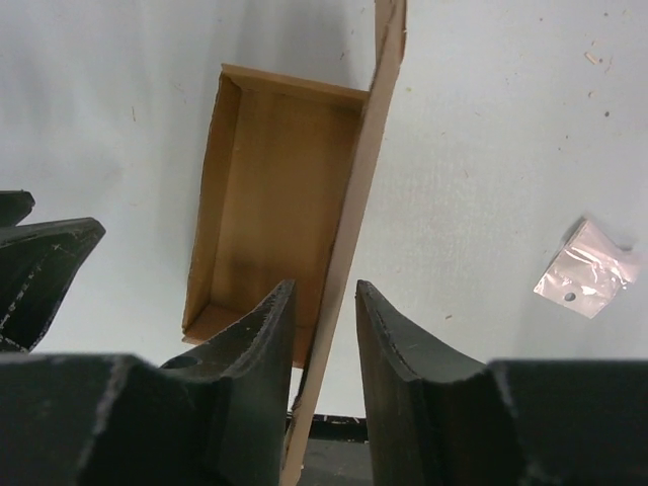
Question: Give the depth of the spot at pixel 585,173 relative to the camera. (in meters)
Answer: 0.283

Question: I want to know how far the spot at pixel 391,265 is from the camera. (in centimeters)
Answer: 30.5

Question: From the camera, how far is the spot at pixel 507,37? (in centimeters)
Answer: 26.7

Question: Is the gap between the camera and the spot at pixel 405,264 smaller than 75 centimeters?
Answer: Yes.

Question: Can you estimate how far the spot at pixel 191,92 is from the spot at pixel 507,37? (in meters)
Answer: 0.221

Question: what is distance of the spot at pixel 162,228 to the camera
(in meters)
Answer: 0.309

